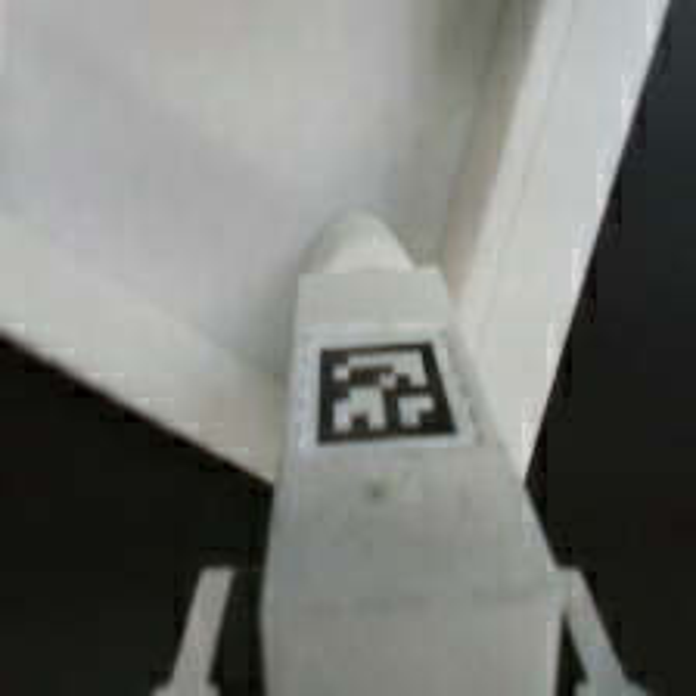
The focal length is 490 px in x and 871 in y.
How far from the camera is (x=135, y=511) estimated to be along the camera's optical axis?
0.150m

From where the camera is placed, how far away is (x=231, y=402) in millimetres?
127

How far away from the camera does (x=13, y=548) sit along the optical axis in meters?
0.148

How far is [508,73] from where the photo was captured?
12.5 cm

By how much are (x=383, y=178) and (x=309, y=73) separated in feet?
0.088

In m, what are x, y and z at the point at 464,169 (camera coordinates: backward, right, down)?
(-0.140, 0.032, -0.028)

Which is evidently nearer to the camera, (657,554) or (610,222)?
(610,222)

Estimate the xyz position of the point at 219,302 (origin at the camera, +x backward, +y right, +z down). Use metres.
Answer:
(-0.142, -0.039, -0.006)

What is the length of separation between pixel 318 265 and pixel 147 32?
5.6cm

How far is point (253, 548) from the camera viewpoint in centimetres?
15.6

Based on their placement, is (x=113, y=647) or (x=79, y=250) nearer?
(x=79, y=250)

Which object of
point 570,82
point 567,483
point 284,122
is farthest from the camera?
point 567,483

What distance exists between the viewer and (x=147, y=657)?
0.517ft

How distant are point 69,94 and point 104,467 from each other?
2.37 inches

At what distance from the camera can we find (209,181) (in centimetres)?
13.7

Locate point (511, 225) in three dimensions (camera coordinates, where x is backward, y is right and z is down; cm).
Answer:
(-12.1, 3.9, -1.6)

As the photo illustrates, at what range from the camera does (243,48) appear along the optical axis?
132 millimetres

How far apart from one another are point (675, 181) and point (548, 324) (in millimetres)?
62

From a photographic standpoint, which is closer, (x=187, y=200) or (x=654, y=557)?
(x=187, y=200)

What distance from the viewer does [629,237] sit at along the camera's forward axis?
6.02 inches

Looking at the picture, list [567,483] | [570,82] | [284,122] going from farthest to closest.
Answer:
1. [567,483]
2. [284,122]
3. [570,82]

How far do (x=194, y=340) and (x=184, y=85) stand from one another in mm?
39
